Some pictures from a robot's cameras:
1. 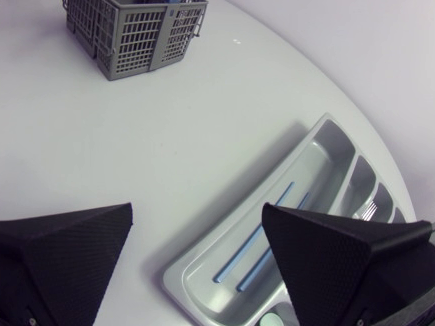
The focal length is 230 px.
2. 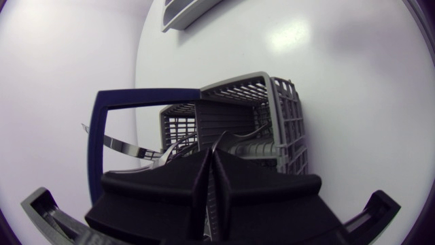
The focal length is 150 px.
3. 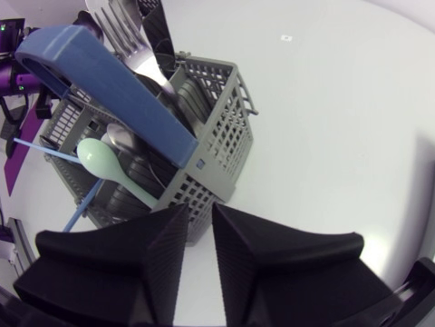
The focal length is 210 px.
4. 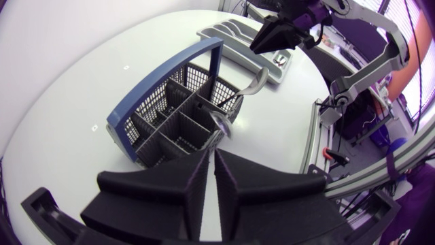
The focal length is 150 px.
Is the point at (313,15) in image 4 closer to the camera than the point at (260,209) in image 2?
no
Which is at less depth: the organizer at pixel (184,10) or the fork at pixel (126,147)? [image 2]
fork
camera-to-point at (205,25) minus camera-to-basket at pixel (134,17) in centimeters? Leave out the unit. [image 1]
27
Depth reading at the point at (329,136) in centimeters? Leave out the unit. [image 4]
37
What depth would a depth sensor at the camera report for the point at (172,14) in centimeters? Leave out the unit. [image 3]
43
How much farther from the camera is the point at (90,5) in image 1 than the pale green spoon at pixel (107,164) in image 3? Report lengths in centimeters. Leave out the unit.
7
